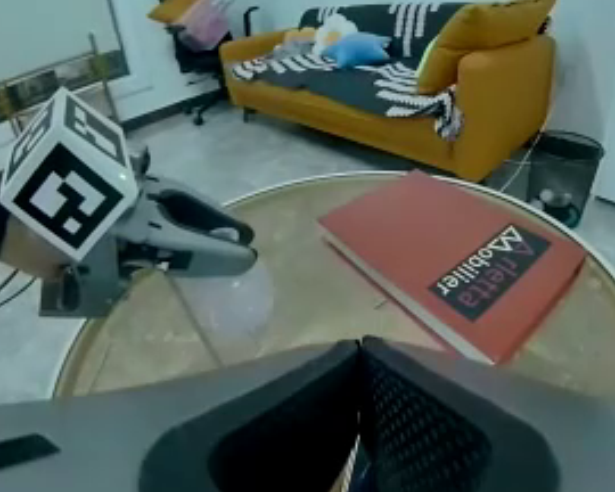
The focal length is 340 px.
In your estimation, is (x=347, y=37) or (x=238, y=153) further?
(x=238, y=153)

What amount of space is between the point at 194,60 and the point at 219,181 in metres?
1.351

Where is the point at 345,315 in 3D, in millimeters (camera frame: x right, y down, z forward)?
(38, 74, 367)

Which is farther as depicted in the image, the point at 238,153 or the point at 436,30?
the point at 238,153

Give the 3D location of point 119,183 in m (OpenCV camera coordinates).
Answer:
(-0.102, -0.030, 0.177)

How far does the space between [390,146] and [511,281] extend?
1024 millimetres

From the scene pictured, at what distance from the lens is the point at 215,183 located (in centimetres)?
157.5

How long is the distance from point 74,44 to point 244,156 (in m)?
1.762

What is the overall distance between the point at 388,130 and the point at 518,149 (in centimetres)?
57.4

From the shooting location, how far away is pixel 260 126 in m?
1.962

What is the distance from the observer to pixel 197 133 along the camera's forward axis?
2105 mm

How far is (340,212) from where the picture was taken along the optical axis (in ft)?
1.357

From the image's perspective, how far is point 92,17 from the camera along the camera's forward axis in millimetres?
2019

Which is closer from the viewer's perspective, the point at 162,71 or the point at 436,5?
the point at 436,5

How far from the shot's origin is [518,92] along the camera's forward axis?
0.927m

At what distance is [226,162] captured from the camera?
1.694 metres

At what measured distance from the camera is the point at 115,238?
21.0cm

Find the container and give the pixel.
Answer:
(233, 299)
